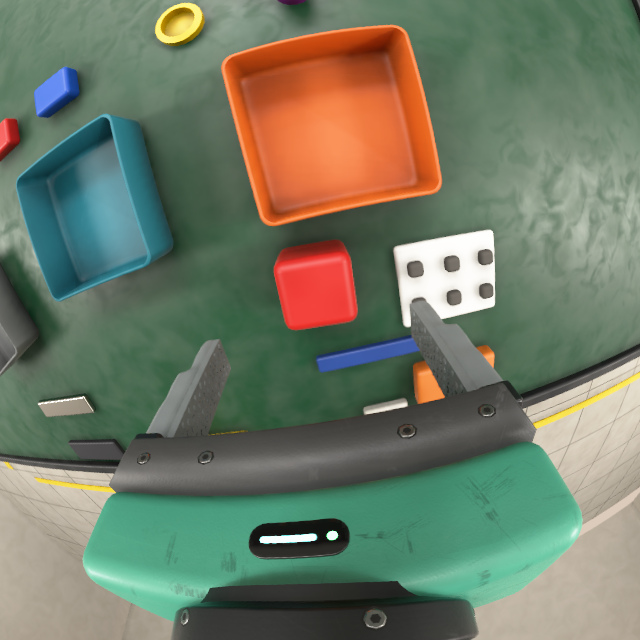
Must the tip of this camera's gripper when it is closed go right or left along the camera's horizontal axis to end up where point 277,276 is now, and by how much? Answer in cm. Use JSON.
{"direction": "left", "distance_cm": 2.8}

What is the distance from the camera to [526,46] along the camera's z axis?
0.17 metres

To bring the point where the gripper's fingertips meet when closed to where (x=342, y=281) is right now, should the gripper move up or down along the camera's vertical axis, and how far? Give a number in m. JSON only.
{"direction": "up", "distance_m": 0.036}

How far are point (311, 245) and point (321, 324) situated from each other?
6.5 cm

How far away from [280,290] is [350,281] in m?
0.05

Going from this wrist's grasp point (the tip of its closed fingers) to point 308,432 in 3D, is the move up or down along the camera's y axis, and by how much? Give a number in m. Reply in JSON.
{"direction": "down", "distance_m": 0.019}

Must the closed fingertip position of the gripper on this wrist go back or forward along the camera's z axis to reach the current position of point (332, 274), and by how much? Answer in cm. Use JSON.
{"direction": "forward", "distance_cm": 5.1}

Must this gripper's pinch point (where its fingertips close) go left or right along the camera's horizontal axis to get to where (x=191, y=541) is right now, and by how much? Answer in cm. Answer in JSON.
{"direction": "left", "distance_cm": 2.4}

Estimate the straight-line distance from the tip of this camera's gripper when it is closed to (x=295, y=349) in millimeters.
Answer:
145

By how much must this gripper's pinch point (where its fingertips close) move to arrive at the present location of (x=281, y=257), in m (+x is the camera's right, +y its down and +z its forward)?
(-0.026, -0.056, 0.063)

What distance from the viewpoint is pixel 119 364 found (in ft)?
1.02

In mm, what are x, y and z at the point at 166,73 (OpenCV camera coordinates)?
(-132, -212, 188)

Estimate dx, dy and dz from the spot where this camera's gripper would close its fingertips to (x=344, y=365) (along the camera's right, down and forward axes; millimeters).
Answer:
(26, 35, 141)

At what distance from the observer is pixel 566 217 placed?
0.813ft

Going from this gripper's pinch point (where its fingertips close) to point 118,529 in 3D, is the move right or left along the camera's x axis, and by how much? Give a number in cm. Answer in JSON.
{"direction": "left", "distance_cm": 4.4}

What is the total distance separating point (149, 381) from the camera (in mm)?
322

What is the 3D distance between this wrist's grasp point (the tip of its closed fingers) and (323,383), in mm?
171

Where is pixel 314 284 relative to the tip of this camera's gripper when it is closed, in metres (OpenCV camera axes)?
(-0.002, -0.034, 0.054)

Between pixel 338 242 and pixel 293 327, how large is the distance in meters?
0.08

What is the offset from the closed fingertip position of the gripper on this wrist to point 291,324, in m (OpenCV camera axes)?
(-0.019, -0.006, 0.068)
